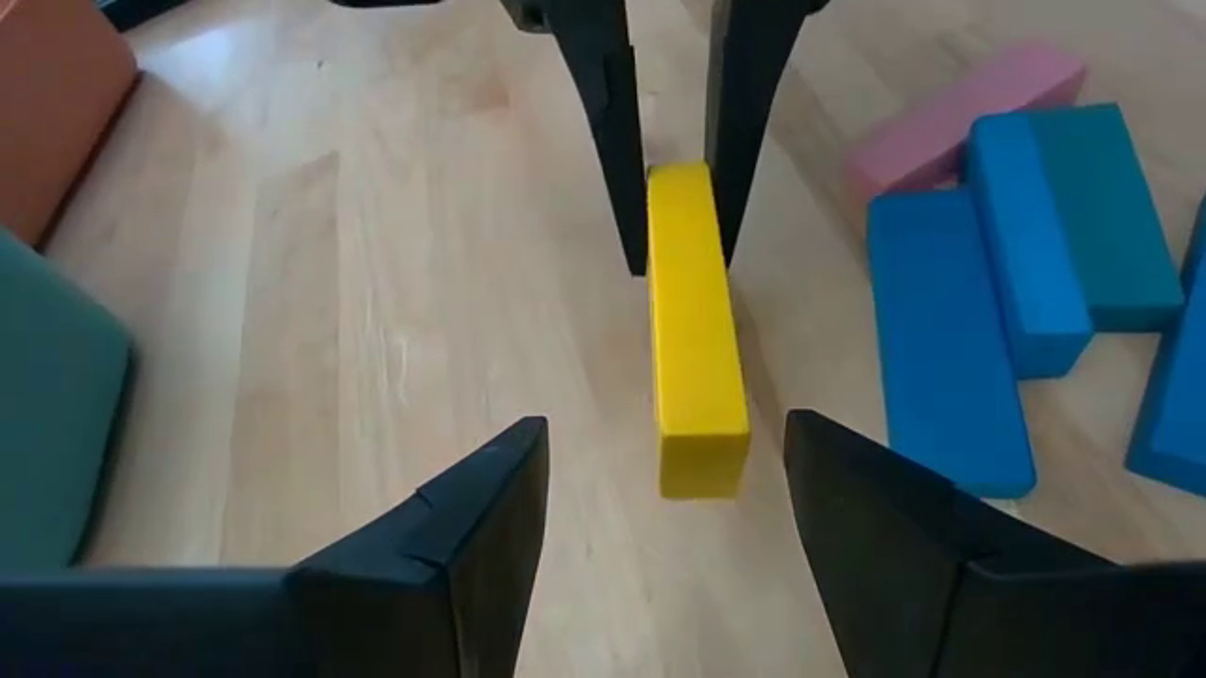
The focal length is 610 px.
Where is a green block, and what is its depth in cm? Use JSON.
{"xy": [1090, 159], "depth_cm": 17.0}
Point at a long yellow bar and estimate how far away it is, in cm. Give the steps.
Location: (698, 360)
Edge pixels: (652, 333), (733, 328)
Size in pixels = sqrt((733 - 652)**2 + (333 - 328)**2) = 81 px
Actual size ~ 1.4 cm
Depth = focal length * actual size / size in pixels = 610 * 1.4 / 81 = 10.5 cm
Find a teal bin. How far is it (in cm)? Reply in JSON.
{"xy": [65, 339], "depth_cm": 23.8}
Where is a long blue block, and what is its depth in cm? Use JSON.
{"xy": [1165, 454], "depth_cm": 13.1}
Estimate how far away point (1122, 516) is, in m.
0.138
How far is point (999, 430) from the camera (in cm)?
14.0
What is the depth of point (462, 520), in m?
0.068
